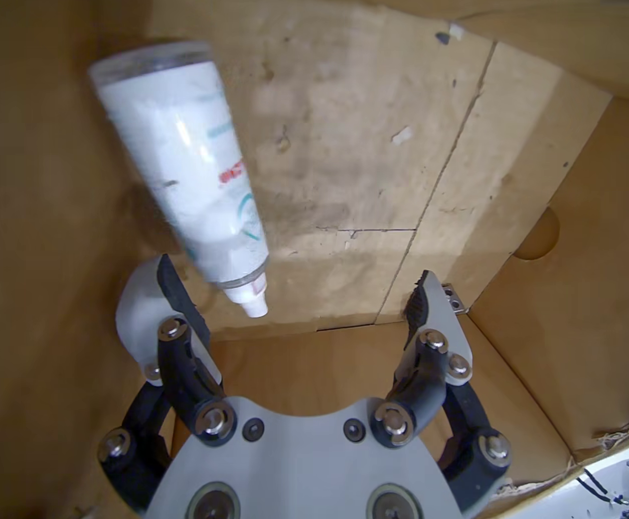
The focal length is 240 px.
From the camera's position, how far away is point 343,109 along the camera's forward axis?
0.391 ft

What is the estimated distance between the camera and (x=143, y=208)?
0.128 meters

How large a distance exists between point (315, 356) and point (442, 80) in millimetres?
210

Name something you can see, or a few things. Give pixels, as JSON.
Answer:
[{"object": "pale grey plate", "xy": [304, 468]}, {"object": "white bottle", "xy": [194, 170]}]

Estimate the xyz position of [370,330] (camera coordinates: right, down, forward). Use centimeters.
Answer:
(5.5, 7.0, 23.8)

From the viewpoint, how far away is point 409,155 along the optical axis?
0.460 feet

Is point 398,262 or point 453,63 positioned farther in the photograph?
point 398,262

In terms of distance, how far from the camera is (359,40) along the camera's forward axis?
0.337ft

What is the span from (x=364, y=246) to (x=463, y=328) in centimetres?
16.2

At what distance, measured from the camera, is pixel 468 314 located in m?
0.266

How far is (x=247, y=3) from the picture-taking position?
8.8 centimetres

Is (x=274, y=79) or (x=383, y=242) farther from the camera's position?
(x=383, y=242)

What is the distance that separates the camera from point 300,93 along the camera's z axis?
0.365 ft

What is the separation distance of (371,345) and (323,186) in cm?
15.8

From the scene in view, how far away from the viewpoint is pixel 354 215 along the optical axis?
15.8 cm

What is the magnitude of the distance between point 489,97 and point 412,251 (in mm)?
104

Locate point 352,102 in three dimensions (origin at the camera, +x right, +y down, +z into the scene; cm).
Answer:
(1.9, -7.8, 11.8)
